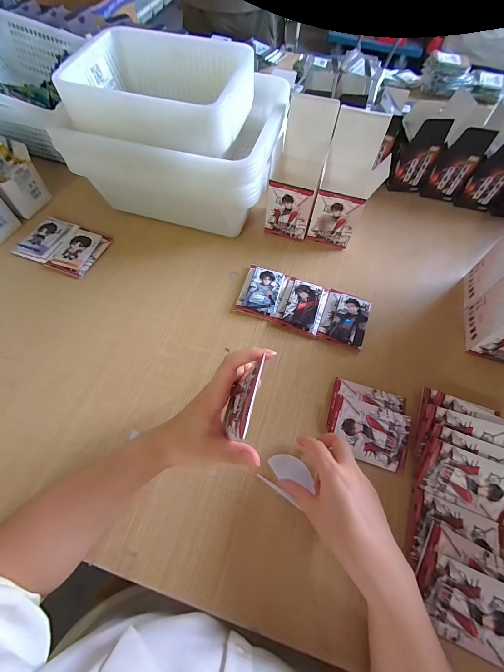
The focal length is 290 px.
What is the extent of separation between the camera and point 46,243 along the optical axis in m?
0.53

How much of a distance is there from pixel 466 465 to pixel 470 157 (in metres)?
0.60

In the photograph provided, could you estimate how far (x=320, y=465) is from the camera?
307 millimetres

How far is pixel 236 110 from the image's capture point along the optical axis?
0.43 metres

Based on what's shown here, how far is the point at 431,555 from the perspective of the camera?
12.28 inches

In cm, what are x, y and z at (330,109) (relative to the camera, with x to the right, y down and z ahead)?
(12.8, -36.8, 46.6)

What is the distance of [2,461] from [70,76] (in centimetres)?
56.7

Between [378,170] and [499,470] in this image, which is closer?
[499,470]

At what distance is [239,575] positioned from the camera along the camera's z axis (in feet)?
1.05

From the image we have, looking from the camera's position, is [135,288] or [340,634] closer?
[340,634]

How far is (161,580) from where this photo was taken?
0.31m

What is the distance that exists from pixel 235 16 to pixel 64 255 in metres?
1.14

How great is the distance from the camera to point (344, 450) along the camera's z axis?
1.059 feet

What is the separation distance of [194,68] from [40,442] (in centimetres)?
66.3

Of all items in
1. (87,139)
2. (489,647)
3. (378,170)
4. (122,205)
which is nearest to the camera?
(489,647)

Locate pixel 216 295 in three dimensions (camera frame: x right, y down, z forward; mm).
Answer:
(-63, -72, 507)

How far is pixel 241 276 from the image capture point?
0.53 meters

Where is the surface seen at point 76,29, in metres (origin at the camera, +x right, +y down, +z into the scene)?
(-0.417, -0.726, 0.680)

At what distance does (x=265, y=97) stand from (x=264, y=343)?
1.427 ft

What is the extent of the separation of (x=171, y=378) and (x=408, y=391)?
353 mm

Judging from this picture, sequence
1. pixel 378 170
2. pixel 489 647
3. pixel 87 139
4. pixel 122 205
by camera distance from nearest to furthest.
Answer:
pixel 489 647 → pixel 87 139 → pixel 378 170 → pixel 122 205

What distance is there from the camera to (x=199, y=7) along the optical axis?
1.01 meters

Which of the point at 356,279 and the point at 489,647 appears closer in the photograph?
the point at 489,647
